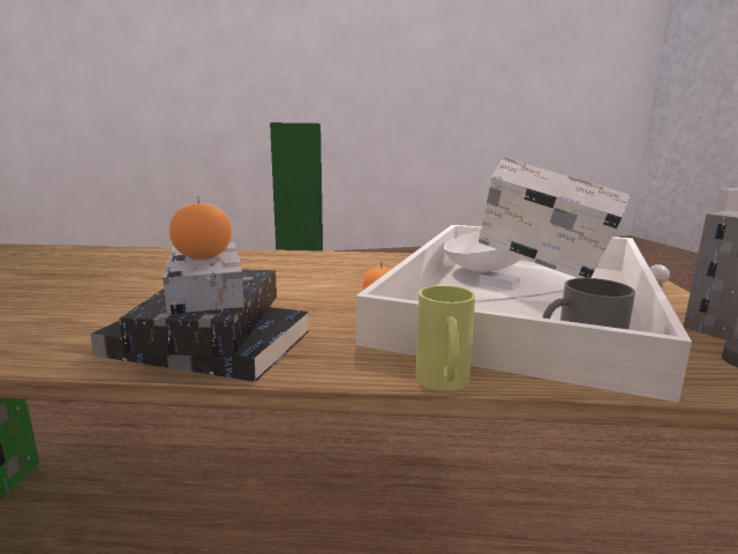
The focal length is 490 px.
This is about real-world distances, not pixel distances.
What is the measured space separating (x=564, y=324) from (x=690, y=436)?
148.7 cm

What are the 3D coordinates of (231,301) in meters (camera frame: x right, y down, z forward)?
(-0.172, 0.031, 0.608)

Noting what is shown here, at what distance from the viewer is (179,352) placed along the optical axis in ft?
1.921

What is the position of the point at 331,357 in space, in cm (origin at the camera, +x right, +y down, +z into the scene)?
(-5.1, 10.8, 65.8)

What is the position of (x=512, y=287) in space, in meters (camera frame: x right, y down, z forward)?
(0.277, 0.021, 0.938)

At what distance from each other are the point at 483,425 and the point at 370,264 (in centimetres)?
91.9

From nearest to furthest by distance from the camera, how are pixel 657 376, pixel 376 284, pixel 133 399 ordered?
pixel 657 376 → pixel 133 399 → pixel 376 284

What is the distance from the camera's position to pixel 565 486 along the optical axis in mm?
1434

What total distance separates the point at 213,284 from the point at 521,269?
72.2 cm

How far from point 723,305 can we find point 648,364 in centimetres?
26.9

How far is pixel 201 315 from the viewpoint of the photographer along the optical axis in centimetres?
58.6

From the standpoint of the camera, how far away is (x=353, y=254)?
3.997 ft

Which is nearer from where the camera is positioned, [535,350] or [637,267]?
[535,350]

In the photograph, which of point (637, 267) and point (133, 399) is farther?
point (637, 267)

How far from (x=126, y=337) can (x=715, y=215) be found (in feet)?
2.704

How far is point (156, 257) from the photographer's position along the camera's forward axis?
1169 mm

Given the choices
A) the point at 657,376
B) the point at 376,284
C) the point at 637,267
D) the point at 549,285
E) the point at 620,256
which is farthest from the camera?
the point at 620,256

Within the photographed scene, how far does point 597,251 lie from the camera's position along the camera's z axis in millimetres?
809

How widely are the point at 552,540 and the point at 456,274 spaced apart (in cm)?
76.2

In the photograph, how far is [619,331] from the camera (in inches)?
21.95

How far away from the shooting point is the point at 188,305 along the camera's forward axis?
593 millimetres

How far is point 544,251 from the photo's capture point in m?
0.866

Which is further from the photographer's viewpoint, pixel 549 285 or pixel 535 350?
pixel 549 285
